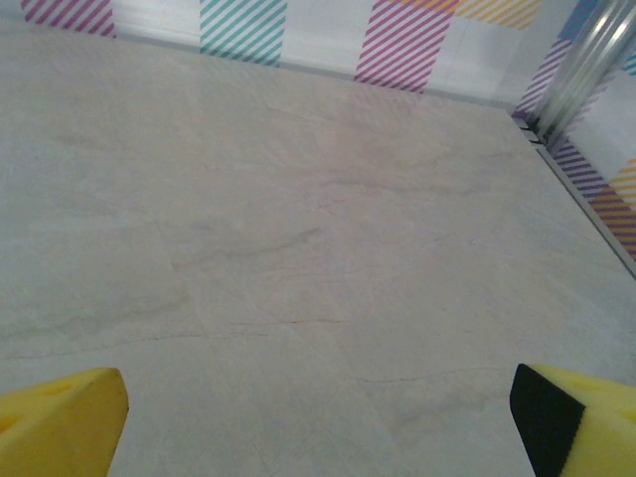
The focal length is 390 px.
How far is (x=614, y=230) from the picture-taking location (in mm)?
396

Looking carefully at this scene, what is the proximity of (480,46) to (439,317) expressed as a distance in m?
0.357

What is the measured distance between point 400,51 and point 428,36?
0.107 feet

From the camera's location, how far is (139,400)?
163 millimetres

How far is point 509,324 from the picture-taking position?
0.763 feet

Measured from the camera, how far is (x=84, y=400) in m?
0.078

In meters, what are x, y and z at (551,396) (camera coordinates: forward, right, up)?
(0.079, 0.049, -0.032)

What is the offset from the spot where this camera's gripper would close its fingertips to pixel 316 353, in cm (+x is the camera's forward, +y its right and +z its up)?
(10.2, 0.0, -2.1)

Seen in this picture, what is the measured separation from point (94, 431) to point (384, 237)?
21.0 centimetres

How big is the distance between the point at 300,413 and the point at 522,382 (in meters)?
0.109

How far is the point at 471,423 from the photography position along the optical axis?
0.607 feet

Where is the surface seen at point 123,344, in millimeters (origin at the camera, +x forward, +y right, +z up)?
(178, -87, -48)

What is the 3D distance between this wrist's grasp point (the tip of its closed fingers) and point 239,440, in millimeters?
89

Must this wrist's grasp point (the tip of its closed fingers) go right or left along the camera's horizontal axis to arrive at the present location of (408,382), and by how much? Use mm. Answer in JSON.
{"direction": "right", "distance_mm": 46}

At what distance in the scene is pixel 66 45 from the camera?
364 millimetres

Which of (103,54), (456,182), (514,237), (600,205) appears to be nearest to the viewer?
(514,237)

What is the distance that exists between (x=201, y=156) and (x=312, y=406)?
19.4 cm

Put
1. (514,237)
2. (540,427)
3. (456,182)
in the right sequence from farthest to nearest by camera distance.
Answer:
(456,182) > (514,237) > (540,427)

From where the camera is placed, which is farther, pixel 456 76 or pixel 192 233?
pixel 456 76

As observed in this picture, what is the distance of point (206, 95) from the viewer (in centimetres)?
34.9

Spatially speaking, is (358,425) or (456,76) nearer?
(358,425)

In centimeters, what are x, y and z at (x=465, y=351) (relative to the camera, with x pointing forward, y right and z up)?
(21.3, 8.3, -6.1)

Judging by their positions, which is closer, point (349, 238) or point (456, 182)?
point (349, 238)

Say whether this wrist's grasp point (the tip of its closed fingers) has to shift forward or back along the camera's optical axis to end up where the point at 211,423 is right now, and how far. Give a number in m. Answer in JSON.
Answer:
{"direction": "forward", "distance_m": 0.069}

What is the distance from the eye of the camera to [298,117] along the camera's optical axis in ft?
1.162

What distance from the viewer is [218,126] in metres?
0.318

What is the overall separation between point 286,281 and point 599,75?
447 millimetres
